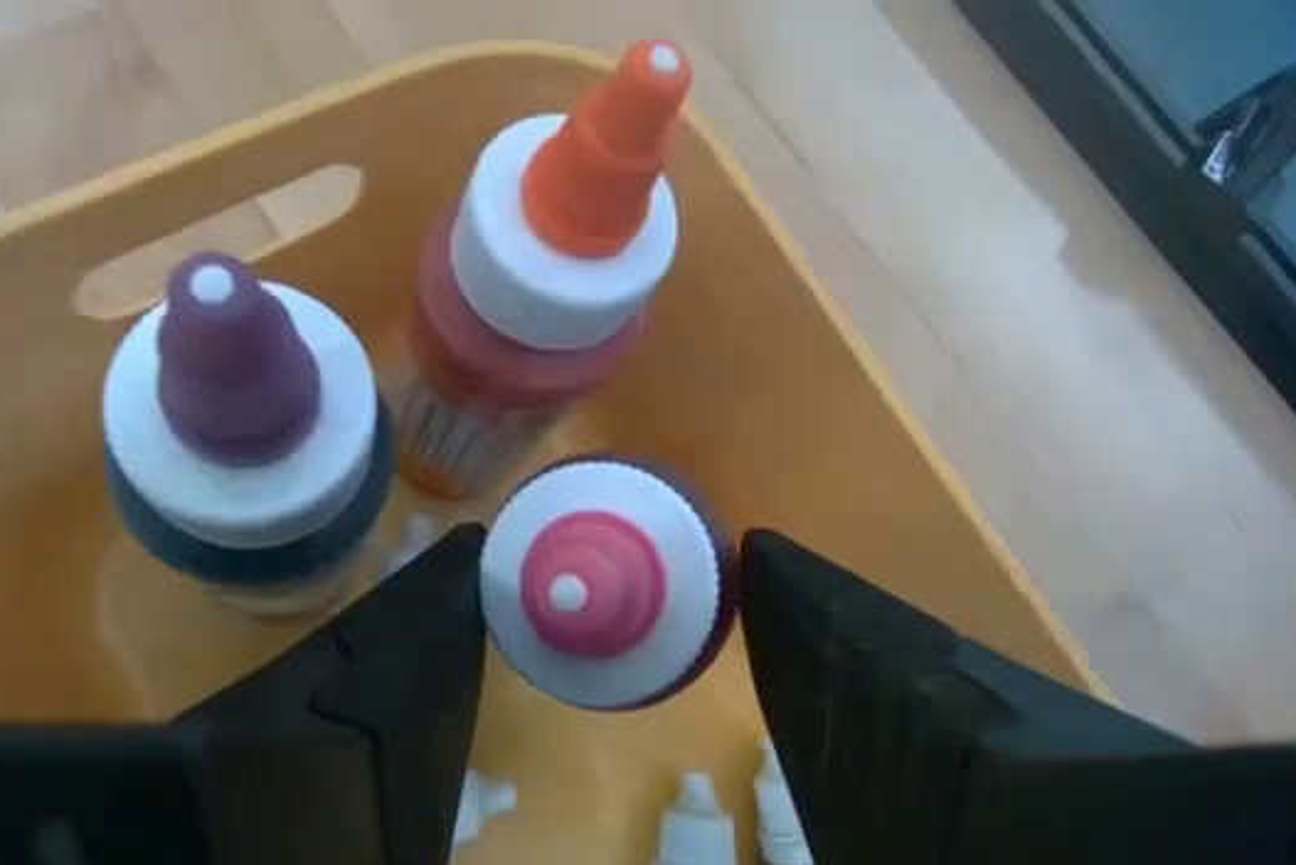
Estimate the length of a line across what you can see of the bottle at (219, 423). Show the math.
Actual span ≈ 3.4 cm
Edges: (111, 367), (380, 506)
Span in pixels = √((380 - 111)² + (506 - 367)²) = 303 px
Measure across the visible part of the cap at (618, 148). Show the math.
Actual span ≈ 1.2 cm
Edges: (565, 122), (662, 170)
Span in pixels = √((662 - 565)² + (170 - 122)²) = 108 px
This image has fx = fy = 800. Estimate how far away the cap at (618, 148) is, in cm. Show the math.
Distance from the camera = focal length × actual span / span in pixels = 800 × 1.2 / 108 = 8.9 cm
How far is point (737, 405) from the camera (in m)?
0.147
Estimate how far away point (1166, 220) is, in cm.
26.1
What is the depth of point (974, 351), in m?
0.235
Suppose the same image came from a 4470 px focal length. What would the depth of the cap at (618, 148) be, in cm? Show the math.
Distance from the camera = focal length × actual span / span in pixels = 4470 × 1.2 / 108 = 49.7 cm
